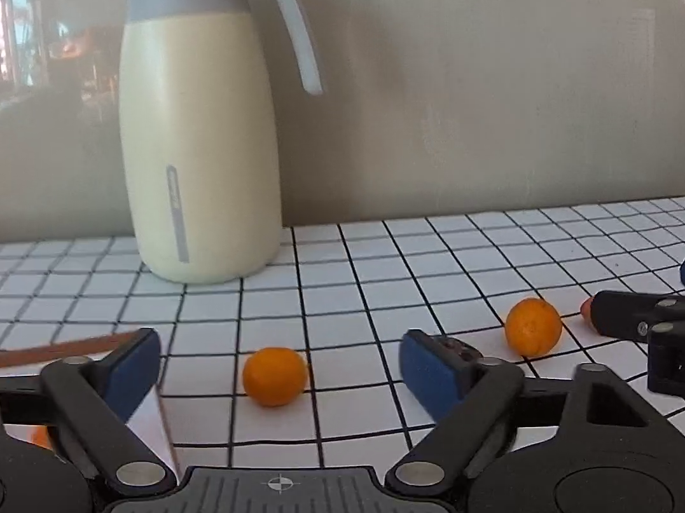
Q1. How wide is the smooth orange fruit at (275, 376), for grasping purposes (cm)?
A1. 3.6

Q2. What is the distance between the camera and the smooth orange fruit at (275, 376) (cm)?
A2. 25.4

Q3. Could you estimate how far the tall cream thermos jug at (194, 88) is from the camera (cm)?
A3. 33.7

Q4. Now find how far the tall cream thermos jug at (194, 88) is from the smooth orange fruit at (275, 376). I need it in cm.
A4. 21.0

